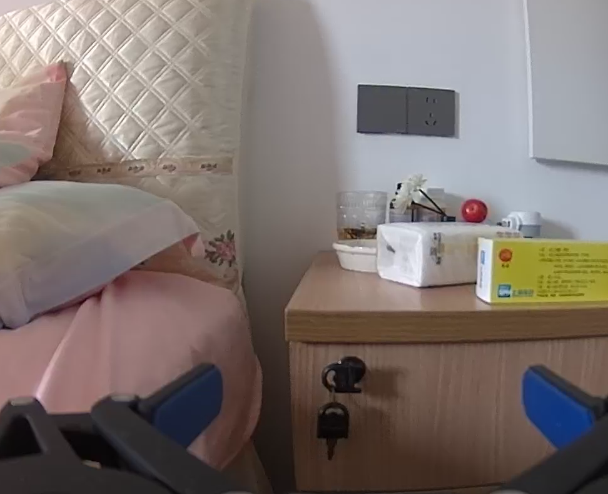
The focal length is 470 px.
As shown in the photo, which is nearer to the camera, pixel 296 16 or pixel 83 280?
pixel 83 280

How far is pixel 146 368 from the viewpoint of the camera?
0.344m

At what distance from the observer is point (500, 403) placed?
0.353 metres

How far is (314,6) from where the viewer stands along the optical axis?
0.767m

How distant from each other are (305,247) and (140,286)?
0.359 meters

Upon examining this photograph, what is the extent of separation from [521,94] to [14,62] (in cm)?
94.2

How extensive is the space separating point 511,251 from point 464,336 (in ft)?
0.266

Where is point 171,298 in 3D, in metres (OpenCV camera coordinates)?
(-0.150, 0.056, 0.503)

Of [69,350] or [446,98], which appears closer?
[69,350]

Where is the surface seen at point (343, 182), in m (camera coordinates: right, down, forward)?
(0.067, -0.110, 0.794)

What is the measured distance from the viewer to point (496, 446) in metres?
0.356

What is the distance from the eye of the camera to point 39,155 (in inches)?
22.90

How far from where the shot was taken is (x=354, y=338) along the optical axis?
34.8 centimetres

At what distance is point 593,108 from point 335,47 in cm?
49.7

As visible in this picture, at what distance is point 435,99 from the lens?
76.9cm

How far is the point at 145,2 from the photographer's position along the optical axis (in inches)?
26.22

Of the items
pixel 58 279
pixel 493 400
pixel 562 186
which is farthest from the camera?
pixel 562 186

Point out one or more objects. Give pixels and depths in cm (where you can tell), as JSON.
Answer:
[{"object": "yellow box", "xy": [566, 270], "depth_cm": 34.7}, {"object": "white tissue pack", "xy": [425, 254], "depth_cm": 42.5}, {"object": "glass", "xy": [361, 214]}, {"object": "red ball", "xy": [475, 211], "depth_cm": 50.9}, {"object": "black key", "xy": [342, 376], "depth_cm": 34.2}, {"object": "light wood nightstand", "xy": [419, 311], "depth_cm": 34.3}]
